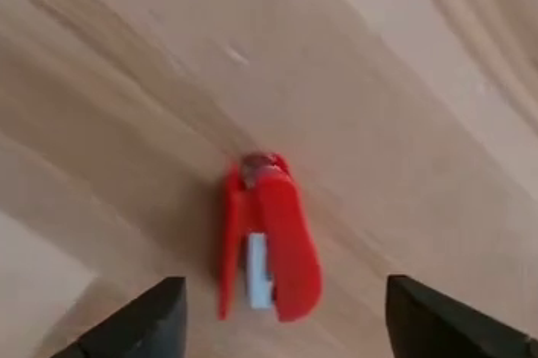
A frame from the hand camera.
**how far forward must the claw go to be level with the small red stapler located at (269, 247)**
1.7 cm.

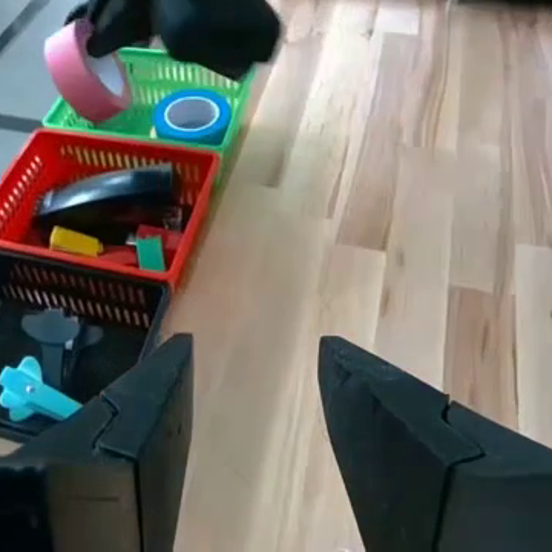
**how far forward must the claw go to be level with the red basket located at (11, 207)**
26.7 cm.

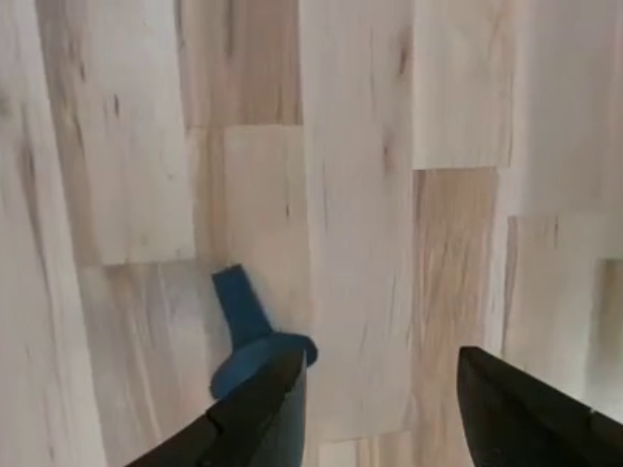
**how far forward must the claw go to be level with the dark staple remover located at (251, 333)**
6.5 cm.

